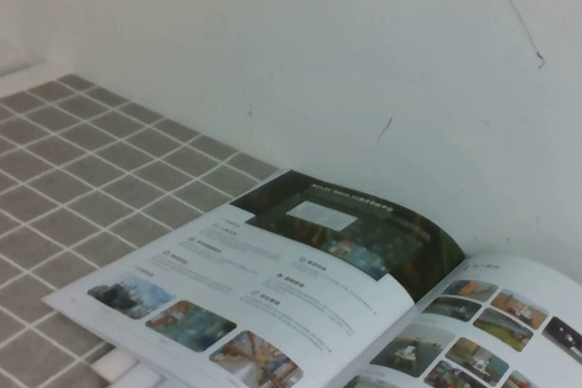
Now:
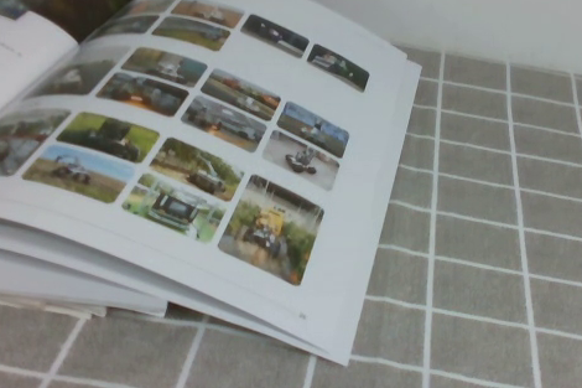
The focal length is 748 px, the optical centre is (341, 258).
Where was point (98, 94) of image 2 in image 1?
[425, 379]
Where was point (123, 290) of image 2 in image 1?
out of view
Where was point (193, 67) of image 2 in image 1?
[498, 366]
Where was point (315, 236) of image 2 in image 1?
out of view
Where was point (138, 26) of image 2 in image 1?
[463, 312]
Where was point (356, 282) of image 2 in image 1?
out of view
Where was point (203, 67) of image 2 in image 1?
[505, 367]
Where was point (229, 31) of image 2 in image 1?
[533, 332]
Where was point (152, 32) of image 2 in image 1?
[473, 323]
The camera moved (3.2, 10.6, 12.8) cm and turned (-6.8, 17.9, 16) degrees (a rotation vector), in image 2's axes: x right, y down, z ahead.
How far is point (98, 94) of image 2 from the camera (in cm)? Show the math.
Same point in image 1: (425, 379)
Lens distortion: small
With the camera's turn undone = (425, 379) rotated by (6.8, -17.9, -16) degrees = (210, 295)
Shift in y = 295 - 94 = 201 px
Pixels from centre = 295 - 258 = 37 px
Depth = (focal length * move down - pixels from centre * move ahead) / shift = (748 * 10.6 - 37 * 12.8) / 201 = (7928.8 - 473.6) / 201 = 7455.2 / 201 = 37.1 cm
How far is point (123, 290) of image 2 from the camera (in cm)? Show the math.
Same point in image 1: out of view, so can't triangulate
Estimated depth: about 30.5 cm
